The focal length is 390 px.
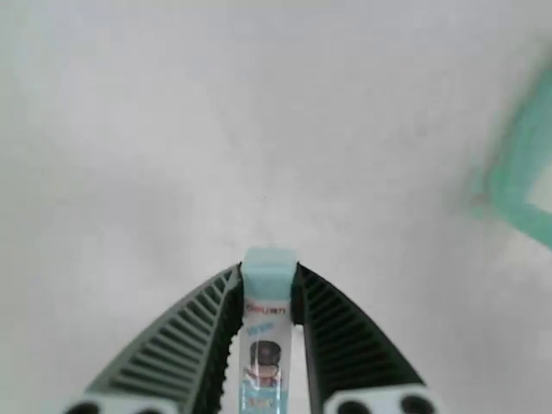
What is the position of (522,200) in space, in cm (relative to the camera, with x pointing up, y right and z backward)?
(0.1, 12.2, -18.8)

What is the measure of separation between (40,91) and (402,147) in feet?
0.54

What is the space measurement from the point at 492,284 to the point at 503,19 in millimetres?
130

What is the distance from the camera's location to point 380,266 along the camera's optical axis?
0.676 feet

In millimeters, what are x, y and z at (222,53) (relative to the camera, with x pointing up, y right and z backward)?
(63, -19, -167)

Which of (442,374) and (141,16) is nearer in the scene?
(141,16)

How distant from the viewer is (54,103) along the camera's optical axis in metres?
0.18

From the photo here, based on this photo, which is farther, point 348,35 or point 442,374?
point 442,374

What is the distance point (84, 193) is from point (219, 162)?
0.07m

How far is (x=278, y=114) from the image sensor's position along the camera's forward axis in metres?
0.18

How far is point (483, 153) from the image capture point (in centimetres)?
18.1

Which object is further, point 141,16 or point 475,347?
point 475,347

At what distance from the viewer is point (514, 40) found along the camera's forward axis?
0.531 feet

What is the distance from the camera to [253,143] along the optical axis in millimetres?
183

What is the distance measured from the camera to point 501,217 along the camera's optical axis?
0.19 meters

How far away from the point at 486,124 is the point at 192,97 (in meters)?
0.13

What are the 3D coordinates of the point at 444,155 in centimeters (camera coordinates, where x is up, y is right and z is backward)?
(2.1, 8.2, -18.2)

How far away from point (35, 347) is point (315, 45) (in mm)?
233

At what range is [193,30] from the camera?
0.16 meters

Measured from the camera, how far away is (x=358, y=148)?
0.598ft

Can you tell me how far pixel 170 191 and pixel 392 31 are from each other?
0.402ft
